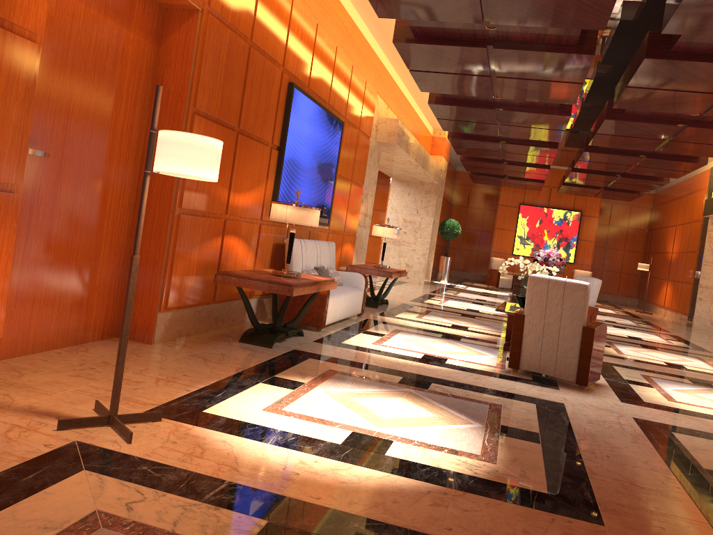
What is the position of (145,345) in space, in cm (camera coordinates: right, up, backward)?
(-164, -79, -479)

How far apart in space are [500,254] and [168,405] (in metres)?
18.3

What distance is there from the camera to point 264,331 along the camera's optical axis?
5.59 metres

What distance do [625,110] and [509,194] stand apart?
12053mm

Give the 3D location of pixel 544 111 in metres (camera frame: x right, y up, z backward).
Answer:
(2.83, 1.97, -9.30)

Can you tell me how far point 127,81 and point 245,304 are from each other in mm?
2097

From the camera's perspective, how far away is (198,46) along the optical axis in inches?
190

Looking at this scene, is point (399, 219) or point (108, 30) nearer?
point (108, 30)

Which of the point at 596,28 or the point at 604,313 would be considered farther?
the point at 604,313

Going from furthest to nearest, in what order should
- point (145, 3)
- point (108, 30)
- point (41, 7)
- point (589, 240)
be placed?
point (589, 240)
point (145, 3)
point (108, 30)
point (41, 7)

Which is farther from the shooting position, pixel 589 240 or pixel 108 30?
pixel 589 240

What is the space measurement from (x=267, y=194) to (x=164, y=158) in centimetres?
364

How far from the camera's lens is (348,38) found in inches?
331

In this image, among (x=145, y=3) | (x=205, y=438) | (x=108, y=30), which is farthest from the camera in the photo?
(x=145, y=3)

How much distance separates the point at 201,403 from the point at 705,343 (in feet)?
36.4

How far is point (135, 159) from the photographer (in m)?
4.82

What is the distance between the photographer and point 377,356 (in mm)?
5694

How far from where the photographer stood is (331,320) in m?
6.82

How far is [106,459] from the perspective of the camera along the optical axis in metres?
2.60

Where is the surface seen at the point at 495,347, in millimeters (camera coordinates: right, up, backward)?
(1631, -1234, -7244)

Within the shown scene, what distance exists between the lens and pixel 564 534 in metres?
2.52

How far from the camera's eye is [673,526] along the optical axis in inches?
109

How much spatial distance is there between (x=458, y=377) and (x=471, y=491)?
2.46 meters
